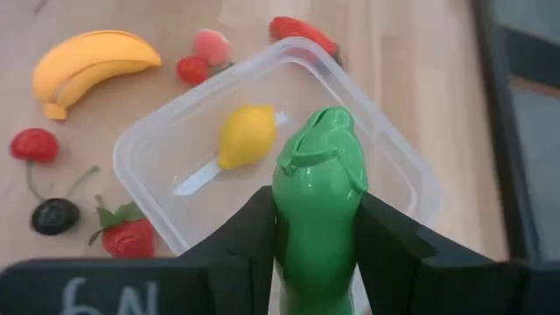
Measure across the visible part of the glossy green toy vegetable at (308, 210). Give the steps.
Physical size ≈ 2.4 cm
Endpoints: (278, 210), (355, 210)
Size in pixels = 355 - 278 = 77 px
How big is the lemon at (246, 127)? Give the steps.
Physical size ≈ 4.6 cm
Endpoints: (246, 105), (246, 164)
Size in pixels = 164 - 105 = 59 px
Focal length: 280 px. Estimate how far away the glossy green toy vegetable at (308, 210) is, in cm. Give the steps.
Distance = focal length × physical size / size in pixels = 280 × 2.4 / 77 = 8.7 cm
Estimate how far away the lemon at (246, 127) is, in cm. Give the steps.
Distance = focal length × physical size / size in pixels = 280 × 4.6 / 59 = 21.8 cm
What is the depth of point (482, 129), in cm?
34.2
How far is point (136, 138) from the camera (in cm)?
16.7
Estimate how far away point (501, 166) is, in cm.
32.1
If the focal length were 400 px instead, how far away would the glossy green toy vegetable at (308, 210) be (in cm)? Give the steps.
Distance = focal length × physical size / size in pixels = 400 × 2.4 / 77 = 12.5 cm
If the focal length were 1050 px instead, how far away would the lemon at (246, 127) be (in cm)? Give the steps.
Distance = focal length × physical size / size in pixels = 1050 × 4.6 / 59 = 81.9 cm
